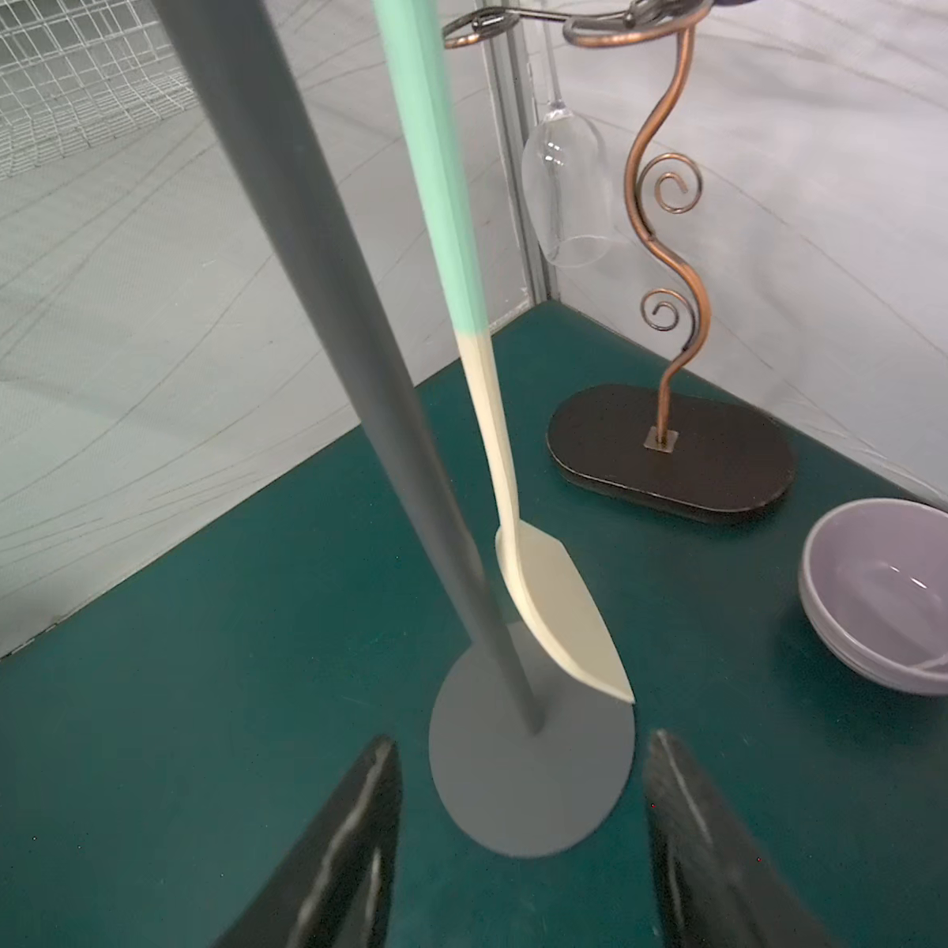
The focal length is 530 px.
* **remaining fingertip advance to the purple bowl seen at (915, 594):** 23 cm
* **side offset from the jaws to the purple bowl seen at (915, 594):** 27 cm to the right
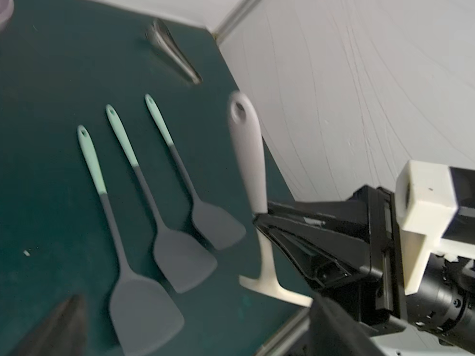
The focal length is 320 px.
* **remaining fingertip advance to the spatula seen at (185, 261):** 30 cm
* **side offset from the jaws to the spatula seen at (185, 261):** 2 cm to the left
